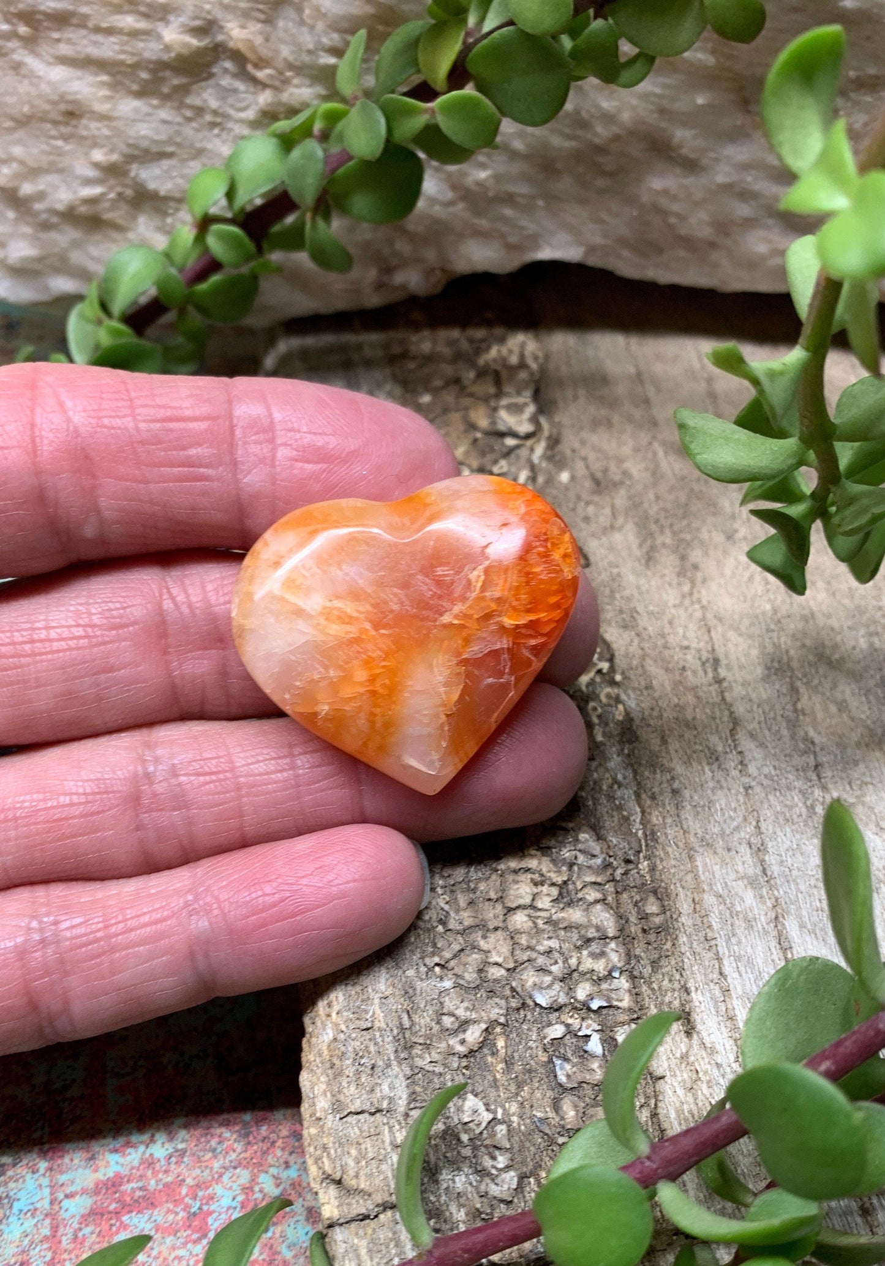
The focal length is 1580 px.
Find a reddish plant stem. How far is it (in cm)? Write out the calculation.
Pixel: (251, 228)
Endpoints: (132, 327), (347, 152)
Apparent size = sqrt((347 - 132)^2 + (327 - 152)^2) = 277 px
Actual size: about 3.7 cm
Distance = focal length * actual size / apparent size = 1580 * 3.7 / 277 = 21.1 cm
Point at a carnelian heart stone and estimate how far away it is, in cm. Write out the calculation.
Pixel: (408, 619)
Endpoints: (251, 673), (577, 559)
Apparent size = sqrt((577 - 251)^2 + (673 - 559)^2) = 345 px
Actual size: about 4.1 cm
Distance = focal length * actual size / apparent size = 1580 * 4.1 / 345 = 18.8 cm
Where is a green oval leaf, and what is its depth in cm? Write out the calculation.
Pixel: (416, 1164)
Endpoints: (411, 1241), (440, 1090)
Apparent size = sqrt((440 - 411)^2 + (1241 - 1090)^2) = 154 px
Actual size: about 1.5 cm
Distance = focal length * actual size / apparent size = 1580 * 1.5 / 154 = 15.4 cm
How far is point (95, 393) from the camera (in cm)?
20.1
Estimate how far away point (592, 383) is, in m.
0.234
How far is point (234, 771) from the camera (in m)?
0.198
